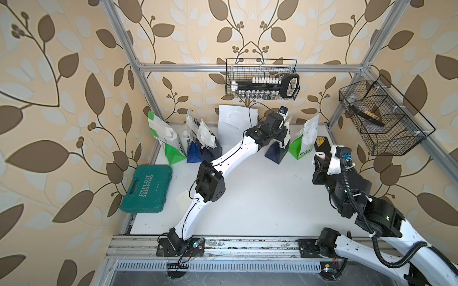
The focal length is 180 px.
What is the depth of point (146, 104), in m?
1.083
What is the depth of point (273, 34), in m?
0.818
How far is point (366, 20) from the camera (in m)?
0.779
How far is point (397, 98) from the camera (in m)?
0.747
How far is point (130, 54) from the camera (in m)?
0.872
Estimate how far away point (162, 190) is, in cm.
87.9
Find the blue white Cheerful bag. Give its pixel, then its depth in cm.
(194, 154), 100.8 cm
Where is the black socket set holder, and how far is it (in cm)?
(286, 85), 84.7 cm
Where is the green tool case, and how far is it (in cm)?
(148, 191), 87.2 cm
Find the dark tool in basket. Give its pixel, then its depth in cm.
(364, 111), 76.1 cm
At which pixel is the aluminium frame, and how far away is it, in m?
(362, 70), 0.926 m
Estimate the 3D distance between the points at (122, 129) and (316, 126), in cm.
98.6
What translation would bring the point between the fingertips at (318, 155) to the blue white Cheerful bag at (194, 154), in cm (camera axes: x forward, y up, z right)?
38.5, -2.2, -53.0
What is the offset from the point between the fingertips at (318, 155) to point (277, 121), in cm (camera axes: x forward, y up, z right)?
4.8, 12.9, -13.5
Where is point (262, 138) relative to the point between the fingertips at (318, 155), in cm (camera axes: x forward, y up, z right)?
1.6, 6.3, -19.6
